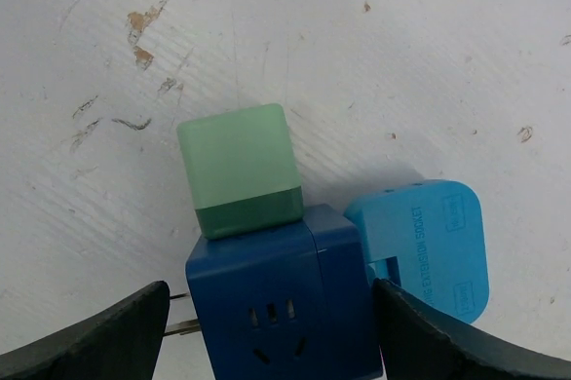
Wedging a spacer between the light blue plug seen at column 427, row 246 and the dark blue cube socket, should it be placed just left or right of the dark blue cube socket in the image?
right
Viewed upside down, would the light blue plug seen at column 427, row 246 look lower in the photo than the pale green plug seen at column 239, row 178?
no
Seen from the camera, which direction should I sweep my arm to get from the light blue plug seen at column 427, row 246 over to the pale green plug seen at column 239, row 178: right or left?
left
